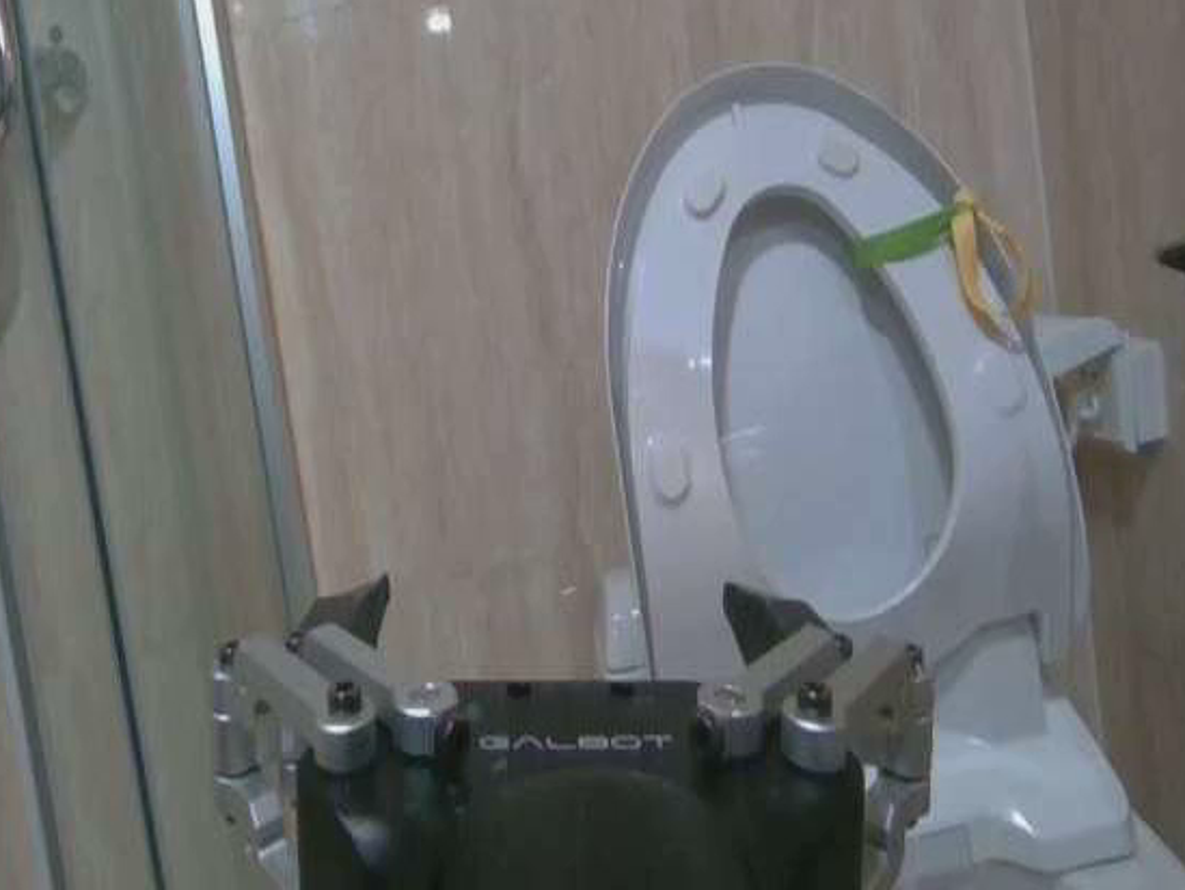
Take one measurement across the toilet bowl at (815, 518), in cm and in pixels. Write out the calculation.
Real size ≈ 38.9 cm
Edge pixels: (633, 570), (1069, 447)
Size in the image = √((1069 − 633)² + (570 − 447)²) = 453 px
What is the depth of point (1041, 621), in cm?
62.2
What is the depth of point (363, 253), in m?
0.971
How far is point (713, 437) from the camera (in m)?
0.631
